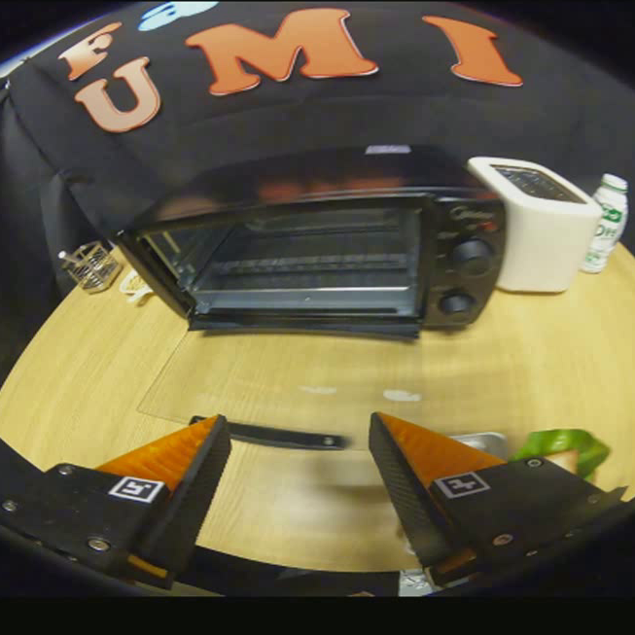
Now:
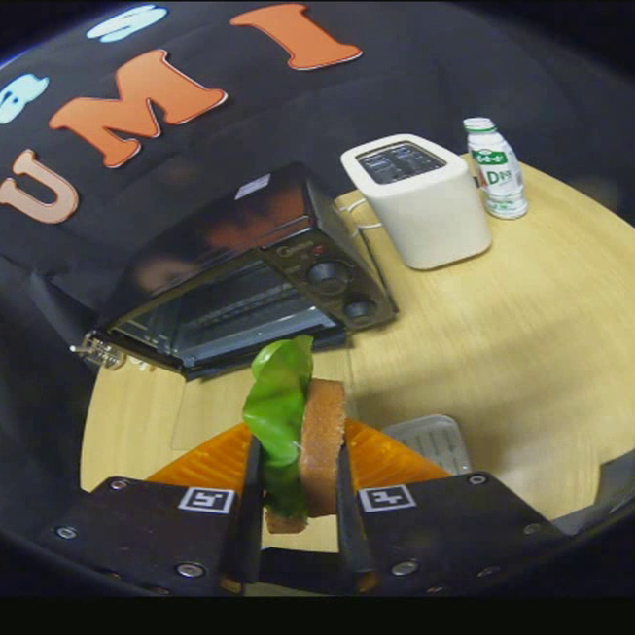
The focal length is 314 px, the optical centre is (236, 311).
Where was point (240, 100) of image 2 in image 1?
[384, 79]
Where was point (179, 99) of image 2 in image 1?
[329, 57]
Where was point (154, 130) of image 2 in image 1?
[283, 74]
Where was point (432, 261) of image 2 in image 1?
[517, 284]
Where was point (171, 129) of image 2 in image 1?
[300, 79]
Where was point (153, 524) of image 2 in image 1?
on the gripper
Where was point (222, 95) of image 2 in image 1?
[372, 68]
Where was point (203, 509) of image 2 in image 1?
on the gripper
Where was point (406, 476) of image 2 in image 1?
on the gripper
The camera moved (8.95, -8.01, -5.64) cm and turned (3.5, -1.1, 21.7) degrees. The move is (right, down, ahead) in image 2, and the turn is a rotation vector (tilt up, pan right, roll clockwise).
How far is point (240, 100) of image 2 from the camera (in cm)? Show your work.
Same point in image 1: (384, 79)
Lens distortion: too large to triangulate
Depth: about 41.6 cm
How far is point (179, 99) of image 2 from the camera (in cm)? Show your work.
Same point in image 1: (329, 57)
Lens distortion: too large to triangulate
Depth: about 41.0 cm
